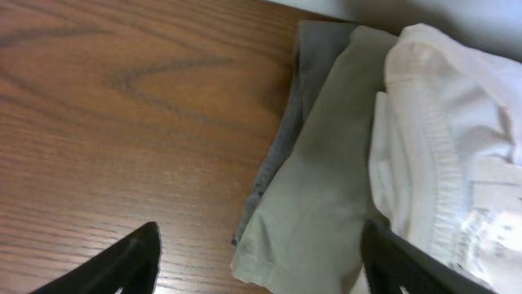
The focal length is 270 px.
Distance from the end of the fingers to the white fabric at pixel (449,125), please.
Approx. 12.8 cm.

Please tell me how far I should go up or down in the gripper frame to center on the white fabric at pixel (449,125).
Up: 2.0 cm.

